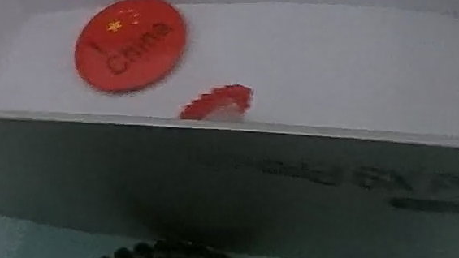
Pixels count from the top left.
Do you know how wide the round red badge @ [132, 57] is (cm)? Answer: 4.2
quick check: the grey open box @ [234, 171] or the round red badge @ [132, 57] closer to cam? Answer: grey open box
